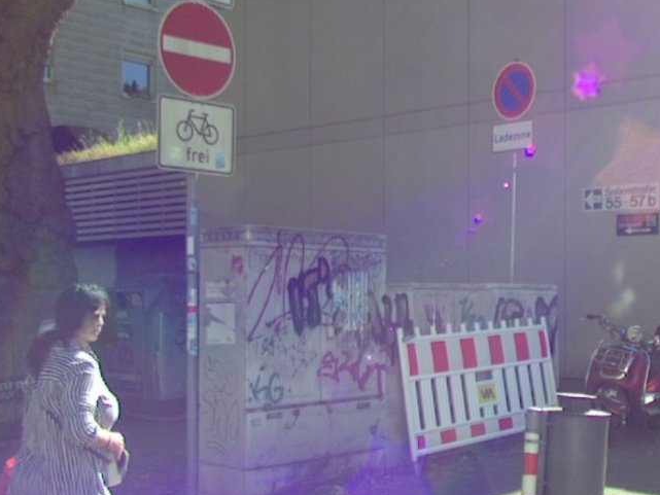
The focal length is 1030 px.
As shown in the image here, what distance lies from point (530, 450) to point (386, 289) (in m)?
2.16

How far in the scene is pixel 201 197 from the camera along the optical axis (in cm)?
1943

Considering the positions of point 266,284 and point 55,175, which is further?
point 55,175

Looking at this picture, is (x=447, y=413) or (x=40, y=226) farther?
(x=40, y=226)

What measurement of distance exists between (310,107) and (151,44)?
37.9ft

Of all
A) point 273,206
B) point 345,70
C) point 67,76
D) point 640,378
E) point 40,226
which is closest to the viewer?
point 640,378

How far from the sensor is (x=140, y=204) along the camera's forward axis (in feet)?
68.7

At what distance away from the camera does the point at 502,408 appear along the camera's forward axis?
28.4ft

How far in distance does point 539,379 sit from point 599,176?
5.23 meters

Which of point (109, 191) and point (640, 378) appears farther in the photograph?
point (109, 191)

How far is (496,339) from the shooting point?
8.75 m

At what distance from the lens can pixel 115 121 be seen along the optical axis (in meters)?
30.5

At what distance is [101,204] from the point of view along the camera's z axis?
71.4 feet

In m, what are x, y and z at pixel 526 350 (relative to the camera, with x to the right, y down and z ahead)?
(1.77, 0.89, 9.04)

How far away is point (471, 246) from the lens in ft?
49.2

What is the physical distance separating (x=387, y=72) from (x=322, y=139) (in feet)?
5.52

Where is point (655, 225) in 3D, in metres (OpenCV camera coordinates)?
(4.14, -0.26, 12.76)

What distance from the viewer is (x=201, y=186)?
19.4 m

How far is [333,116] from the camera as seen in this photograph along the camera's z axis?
17129mm

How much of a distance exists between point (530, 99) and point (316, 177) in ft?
23.1

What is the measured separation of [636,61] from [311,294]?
789cm

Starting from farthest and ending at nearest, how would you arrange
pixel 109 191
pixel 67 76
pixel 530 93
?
pixel 67 76 > pixel 109 191 > pixel 530 93

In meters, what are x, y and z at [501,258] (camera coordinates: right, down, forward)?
(2.49, 0.16, 14.63)
